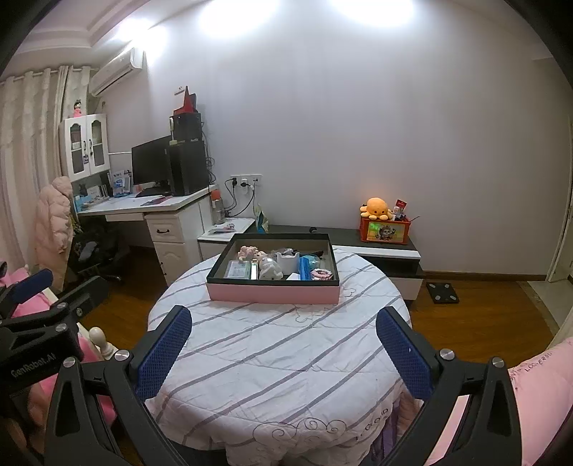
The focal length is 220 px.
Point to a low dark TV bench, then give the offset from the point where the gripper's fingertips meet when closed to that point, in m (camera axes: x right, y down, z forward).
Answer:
(376, 251), offset (0.564, -0.008, 1.125)

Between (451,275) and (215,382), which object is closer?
(215,382)

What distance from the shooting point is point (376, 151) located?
1.30 m

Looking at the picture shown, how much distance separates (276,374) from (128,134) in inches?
95.62

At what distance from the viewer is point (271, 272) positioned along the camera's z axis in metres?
0.49

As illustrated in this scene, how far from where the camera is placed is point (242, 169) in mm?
1562

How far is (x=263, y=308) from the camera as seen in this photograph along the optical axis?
0.44 m

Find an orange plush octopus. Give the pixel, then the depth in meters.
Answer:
(374, 208), 1.276 meters

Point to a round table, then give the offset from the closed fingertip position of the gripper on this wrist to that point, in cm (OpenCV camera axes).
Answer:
[272, 351], offset (-1.8, 13.9, 21.3)

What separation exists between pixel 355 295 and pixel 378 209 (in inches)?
38.43

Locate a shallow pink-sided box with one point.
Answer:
(273, 293)

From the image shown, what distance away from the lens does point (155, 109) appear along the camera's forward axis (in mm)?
1460

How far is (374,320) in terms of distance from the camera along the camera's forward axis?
0.39m

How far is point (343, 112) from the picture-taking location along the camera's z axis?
48.54 inches

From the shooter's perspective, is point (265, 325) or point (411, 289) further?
point (411, 289)

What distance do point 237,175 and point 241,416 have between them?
158.2 centimetres

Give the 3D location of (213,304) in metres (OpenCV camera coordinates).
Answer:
(-0.149, 0.126, 0.452)

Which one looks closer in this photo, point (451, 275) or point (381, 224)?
point (381, 224)

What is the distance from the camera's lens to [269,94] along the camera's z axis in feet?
4.18

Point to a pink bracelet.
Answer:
(321, 274)

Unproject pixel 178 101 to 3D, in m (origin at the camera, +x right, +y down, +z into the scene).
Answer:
(-0.716, -1.003, 1.165)

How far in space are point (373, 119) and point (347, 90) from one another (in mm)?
262
